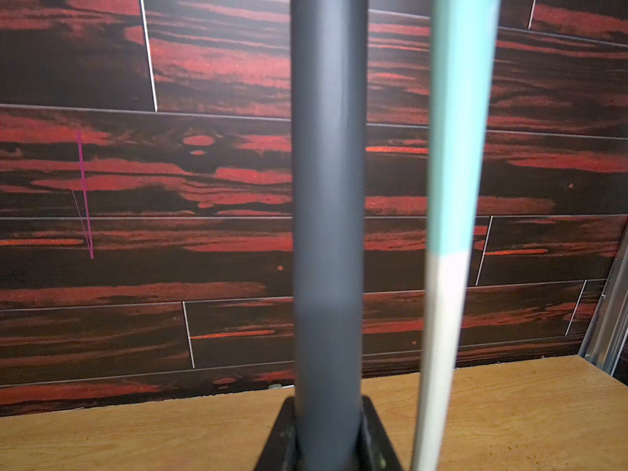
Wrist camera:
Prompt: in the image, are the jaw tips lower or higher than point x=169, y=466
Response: Higher.

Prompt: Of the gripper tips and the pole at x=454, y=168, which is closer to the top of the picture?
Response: The pole at x=454, y=168.

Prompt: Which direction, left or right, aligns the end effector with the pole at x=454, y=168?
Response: Right.

